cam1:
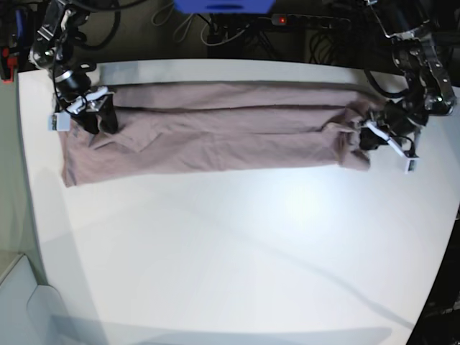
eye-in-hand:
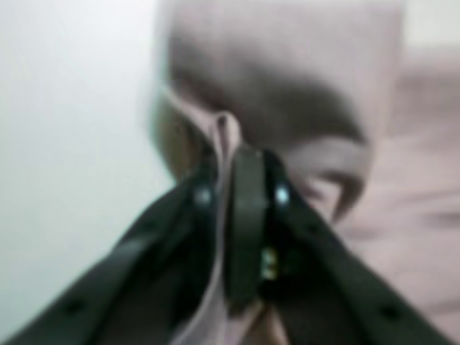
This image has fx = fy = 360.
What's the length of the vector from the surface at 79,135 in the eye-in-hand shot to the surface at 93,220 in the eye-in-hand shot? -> Roughly 3.0 centimeters.
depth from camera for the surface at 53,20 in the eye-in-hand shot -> Roughly 12.6 centimeters.
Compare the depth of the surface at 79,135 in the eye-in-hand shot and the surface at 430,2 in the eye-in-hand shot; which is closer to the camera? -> The surface at 79,135 in the eye-in-hand shot.
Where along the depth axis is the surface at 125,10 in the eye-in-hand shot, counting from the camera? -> Roughly 13.4 centimeters.
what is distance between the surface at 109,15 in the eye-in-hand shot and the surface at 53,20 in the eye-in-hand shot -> Roughly 1.9 centimeters.
